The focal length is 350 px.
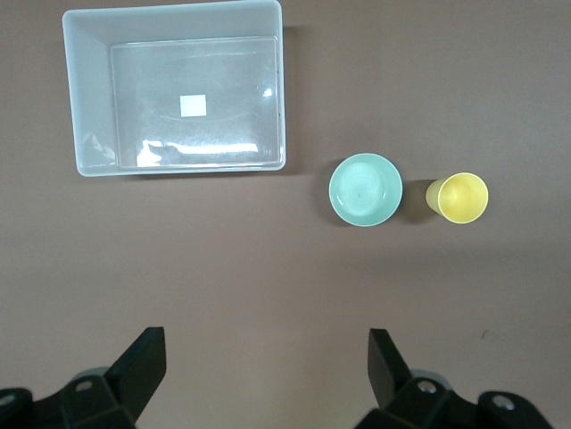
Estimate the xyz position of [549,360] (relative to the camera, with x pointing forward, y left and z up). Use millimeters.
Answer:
(634, -482, -263)

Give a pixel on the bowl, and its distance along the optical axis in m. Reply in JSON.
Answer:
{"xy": [365, 189], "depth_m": 0.609}

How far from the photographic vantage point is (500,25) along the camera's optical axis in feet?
1.870

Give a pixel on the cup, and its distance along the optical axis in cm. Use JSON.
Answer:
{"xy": [461, 197], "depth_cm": 57.2}

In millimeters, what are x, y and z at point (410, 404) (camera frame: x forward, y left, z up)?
(96, -34, -52)

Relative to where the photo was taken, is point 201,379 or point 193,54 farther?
point 201,379

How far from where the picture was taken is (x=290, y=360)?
653mm

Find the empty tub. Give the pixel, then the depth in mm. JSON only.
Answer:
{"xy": [232, 98], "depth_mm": 598}

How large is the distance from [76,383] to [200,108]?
56.0cm

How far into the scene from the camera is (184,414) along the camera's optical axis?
0.674 meters

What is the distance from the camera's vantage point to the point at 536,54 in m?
0.574

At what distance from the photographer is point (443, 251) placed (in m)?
0.618

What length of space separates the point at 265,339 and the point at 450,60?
590 millimetres

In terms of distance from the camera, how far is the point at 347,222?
2.026 feet

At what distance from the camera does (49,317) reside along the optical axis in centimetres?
65.9

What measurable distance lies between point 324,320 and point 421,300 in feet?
0.595

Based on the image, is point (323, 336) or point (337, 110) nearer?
point (337, 110)

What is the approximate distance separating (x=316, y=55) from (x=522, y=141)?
384 mm

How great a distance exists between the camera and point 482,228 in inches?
24.05
